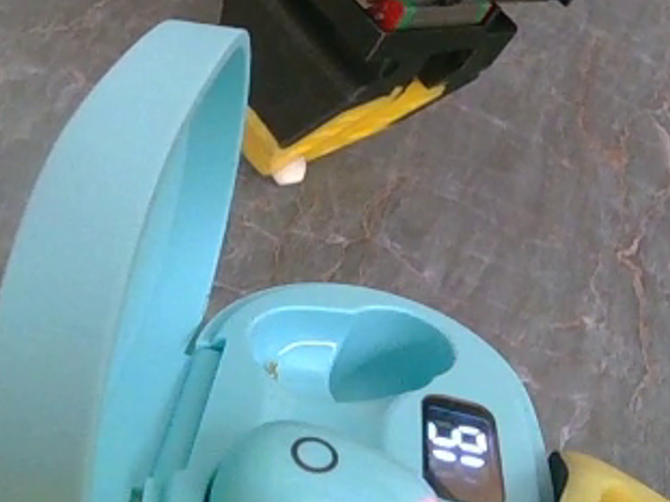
The estimated depth of point <306, 225> from the camera is 28.4 centimetres.
The depth of point <522, 52> is 35.3 centimetres.
The distance from the camera to point <466, 434> is 9.2 centimetres.
The distance separating point <522, 52> and point <664, 382> is roughly 14.6 centimetres.
